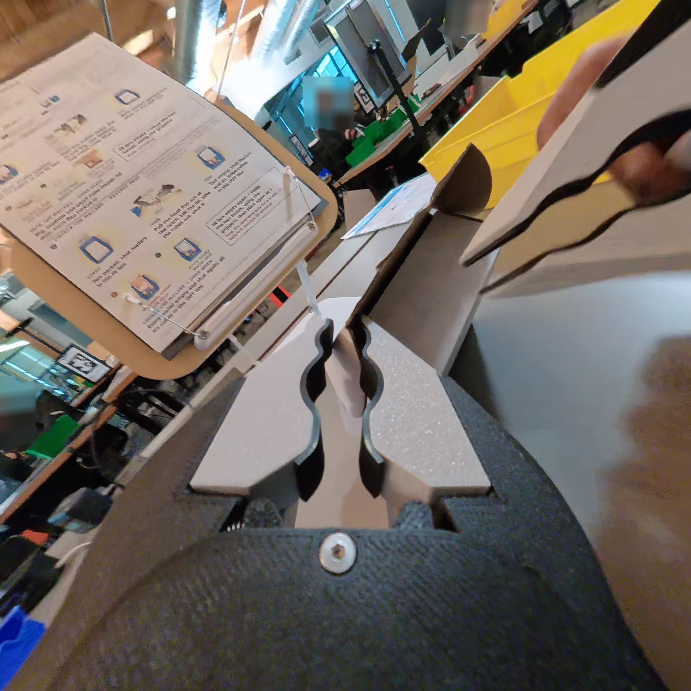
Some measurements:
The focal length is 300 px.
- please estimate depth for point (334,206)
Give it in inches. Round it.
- 17 inches.
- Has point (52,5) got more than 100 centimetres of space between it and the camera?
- Yep.
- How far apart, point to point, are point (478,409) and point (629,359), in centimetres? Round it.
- 17 centimetres.
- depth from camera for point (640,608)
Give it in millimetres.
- 118 millimetres.
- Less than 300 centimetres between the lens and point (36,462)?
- Yep.
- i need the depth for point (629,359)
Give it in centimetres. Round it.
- 18 centimetres.
